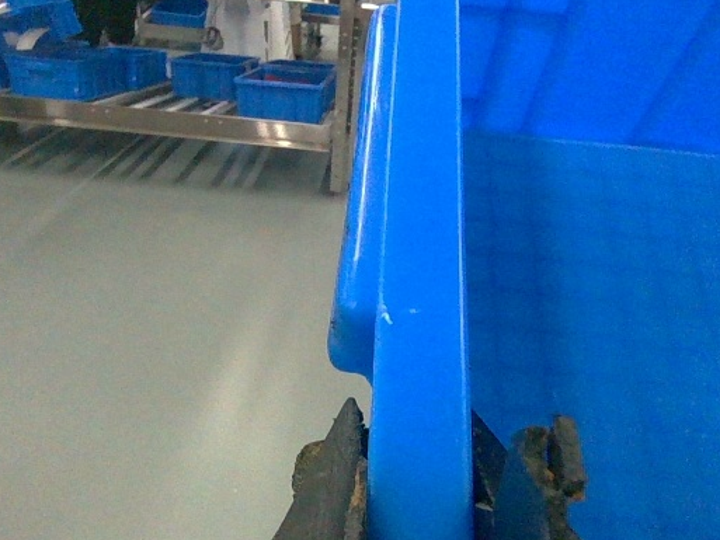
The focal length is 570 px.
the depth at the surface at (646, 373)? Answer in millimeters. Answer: 261 millimeters.
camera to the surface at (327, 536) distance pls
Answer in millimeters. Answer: 67 millimeters.
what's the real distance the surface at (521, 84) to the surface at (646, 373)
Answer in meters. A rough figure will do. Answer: 0.15 meters.
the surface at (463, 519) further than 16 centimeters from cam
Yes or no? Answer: No.
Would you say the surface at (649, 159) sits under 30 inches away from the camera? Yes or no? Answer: Yes.
